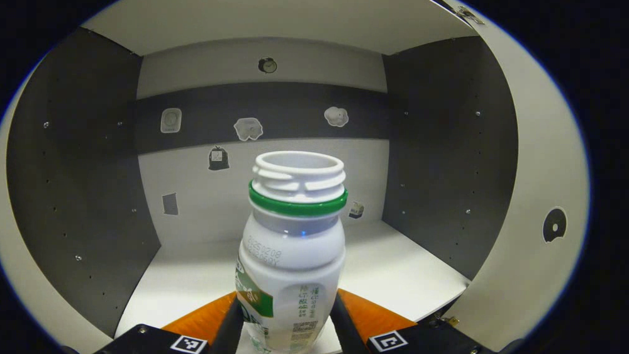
Estimate how far the surface at <333, 49> lies from the surface at <194, 183> in the physical scene.
A) 273 mm
B) 392 mm
C) 133 mm
D) 190 mm
B) 392 mm
Give the range difference of the surface at <360, 128> relative to the surface at <182, 221>.
A) 82 mm
B) 179 mm
A) 82 mm
I need the actual distance from the surface at <134, 243> to the surface at <182, 221>, not the on-screen one.
A) 112 mm
B) 52 mm
A) 112 mm
How far does the surface at <360, 128> sit from the surface at <247, 209>?
A) 530 mm
B) 281 mm
C) 1001 mm
B) 281 mm
